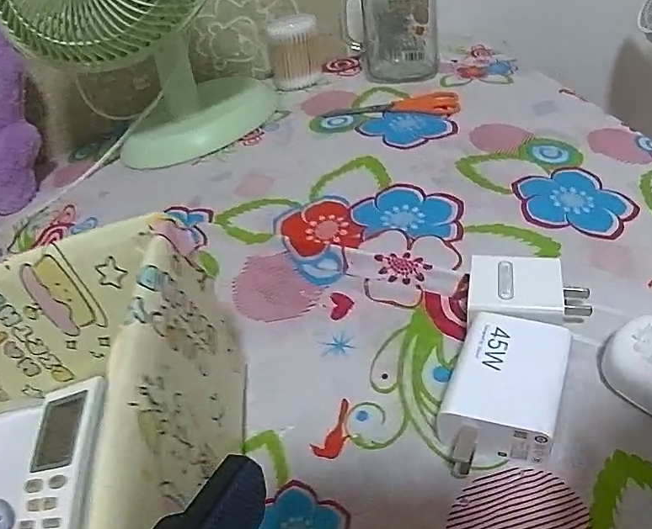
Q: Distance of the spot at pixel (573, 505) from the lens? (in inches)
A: Roughly 6.6 in.
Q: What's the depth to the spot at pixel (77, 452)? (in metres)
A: Looks like 0.201 m.
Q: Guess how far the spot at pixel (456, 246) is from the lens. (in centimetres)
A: Approximately 29.8 cm.
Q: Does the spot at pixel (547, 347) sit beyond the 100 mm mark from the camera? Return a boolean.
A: true
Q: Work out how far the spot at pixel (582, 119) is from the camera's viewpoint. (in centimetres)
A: Somewhere near 40.6 cm.
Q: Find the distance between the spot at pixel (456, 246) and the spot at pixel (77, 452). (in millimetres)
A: Estimated: 232 mm.
